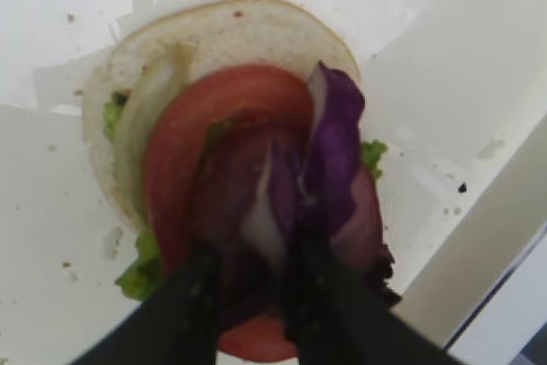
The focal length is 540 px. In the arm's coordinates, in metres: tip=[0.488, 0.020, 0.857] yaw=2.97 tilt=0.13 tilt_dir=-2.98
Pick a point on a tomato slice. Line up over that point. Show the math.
Tomato slice: pixel (201, 137)
Where the gripper would land: (260, 280)
Error right in the picture ≈ -0.011 m
Error up in the picture ≈ 0.022 m
Picture right, in the arm's axes = (cos(yaw), sin(yaw)) = (cos(2.97), sin(2.97)) = (-0.985, 0.171)
Picture up, in the arm's axes = (-sin(yaw), cos(yaw)) = (-0.171, -0.985)
Move = error right * picture right + error up * picture up = -0.011 * (-0.985, 0.171) + 0.022 * (-0.171, -0.985) = (0.007, -0.024) m
Goal = tip + move = (0.488, 0.020) + (0.007, -0.024) = (0.495, -0.004) m
Length of the move = sqrt(0.007^2 + (-0.024)^2) = 0.025 m
Already lined up (within 0.02 m)? 0.025 >= 0.02, so no
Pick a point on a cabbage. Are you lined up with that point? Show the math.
Cabbage: pixel (326, 152)
Where the gripper would land: (260, 280)
Error right in the picture ≈ 0.017 m
Error up in the picture ≈ 0.025 m
Picture right, in the arm's axes = (cos(yaw), sin(yaw)) = (cos(2.97), sin(2.97)) = (-0.985, 0.171)
Picture up, in the arm's axes = (-sin(yaw), cos(yaw)) = (-0.171, -0.985)
Move = error right * picture right + error up * picture up = 0.017 * (-0.985, 0.171) + 0.025 * (-0.171, -0.985) = (-0.021, -0.022) m
Goal = tip + move = (0.488, 0.020) + (-0.021, -0.022) = (0.467, -0.002) m
Length of the move = sqrt((-0.021)^2 + (-0.022)^2) = 0.030 m
Lined up (within 0.02 m)? 0.030 >= 0.02, so no
